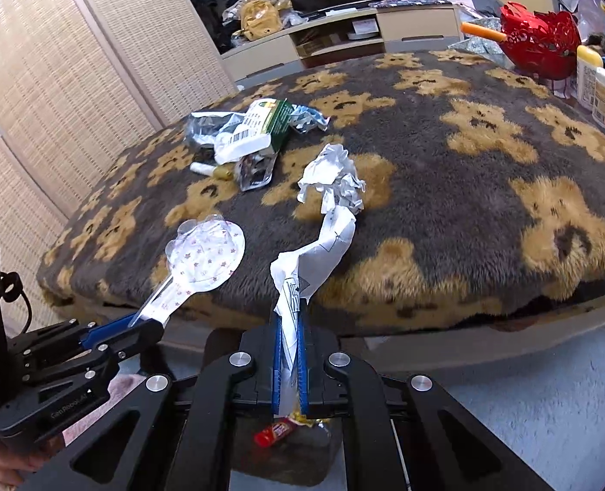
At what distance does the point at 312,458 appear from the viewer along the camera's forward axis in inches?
13.87

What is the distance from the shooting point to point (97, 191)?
1.792 feet

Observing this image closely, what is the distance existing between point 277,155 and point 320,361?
24.8 cm

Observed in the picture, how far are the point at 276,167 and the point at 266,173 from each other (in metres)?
0.018

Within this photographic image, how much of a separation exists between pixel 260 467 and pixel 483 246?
474 millimetres

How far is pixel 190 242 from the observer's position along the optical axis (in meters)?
0.212

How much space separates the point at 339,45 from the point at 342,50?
0.041 meters

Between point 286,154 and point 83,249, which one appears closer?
point 286,154

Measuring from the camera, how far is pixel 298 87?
0.440m

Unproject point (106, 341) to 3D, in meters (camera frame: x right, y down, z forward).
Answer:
(-0.123, 0.062, 0.127)

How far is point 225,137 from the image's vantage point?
30.1 cm

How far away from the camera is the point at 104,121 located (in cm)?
63.8

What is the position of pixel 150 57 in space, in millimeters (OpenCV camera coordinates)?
(-536, -685, 665)

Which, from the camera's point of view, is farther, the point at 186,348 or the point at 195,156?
the point at 186,348

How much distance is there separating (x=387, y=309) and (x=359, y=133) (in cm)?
18.5

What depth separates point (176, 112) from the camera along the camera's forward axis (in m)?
0.830

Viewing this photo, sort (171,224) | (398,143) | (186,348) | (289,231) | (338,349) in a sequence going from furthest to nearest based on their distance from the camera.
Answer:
(186,348) > (171,224) > (398,143) > (289,231) > (338,349)

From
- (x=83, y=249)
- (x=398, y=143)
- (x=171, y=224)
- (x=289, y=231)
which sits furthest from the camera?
(x=83, y=249)

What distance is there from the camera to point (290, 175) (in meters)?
0.252

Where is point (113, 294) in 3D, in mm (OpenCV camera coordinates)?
(-229, 62, 263)

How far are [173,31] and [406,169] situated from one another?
1116 mm

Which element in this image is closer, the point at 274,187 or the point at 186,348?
the point at 274,187

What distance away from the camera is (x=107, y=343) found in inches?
5.01
